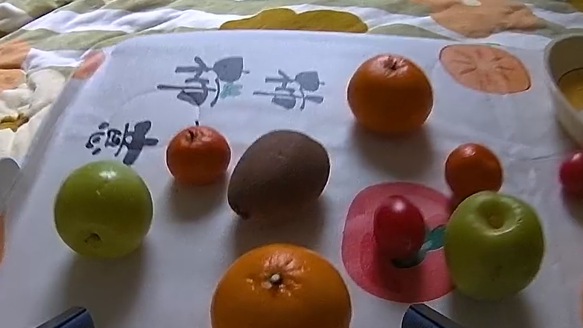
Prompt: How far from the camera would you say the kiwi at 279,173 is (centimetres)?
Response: 26.2 centimetres

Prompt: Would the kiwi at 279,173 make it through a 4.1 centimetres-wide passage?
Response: no

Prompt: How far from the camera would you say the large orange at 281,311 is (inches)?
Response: 7.4 inches

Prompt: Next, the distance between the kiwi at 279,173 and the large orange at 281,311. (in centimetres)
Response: 9.4 centimetres

